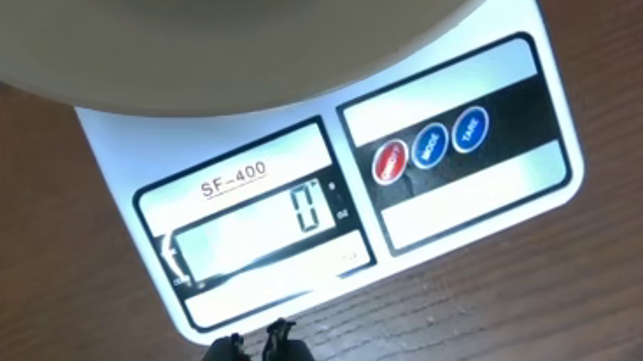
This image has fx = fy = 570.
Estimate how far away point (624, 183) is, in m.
0.207
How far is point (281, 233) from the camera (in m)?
0.191
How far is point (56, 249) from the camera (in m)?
0.209
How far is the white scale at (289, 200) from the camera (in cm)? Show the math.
True size ≈ 15.0 cm
Edges: (130, 231), (564, 94)
Size in the image = √((564 - 130)² + (231 - 94)²) = 455 px
Depth = focal length · true size / size in the image = 570 · 15.0 / 455 = 18.8 cm
